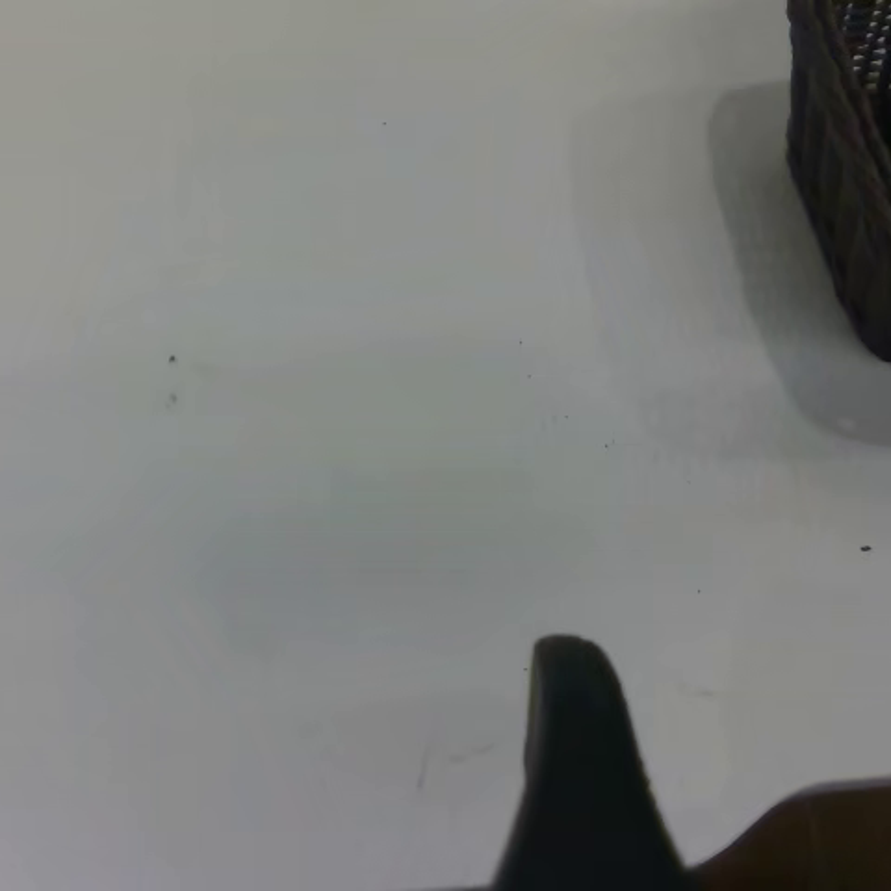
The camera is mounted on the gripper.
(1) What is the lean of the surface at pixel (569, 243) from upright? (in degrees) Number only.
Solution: 90
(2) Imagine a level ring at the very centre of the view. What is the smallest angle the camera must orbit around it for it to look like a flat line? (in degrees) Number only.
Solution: 62
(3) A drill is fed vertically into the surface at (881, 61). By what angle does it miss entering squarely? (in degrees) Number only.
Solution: 36
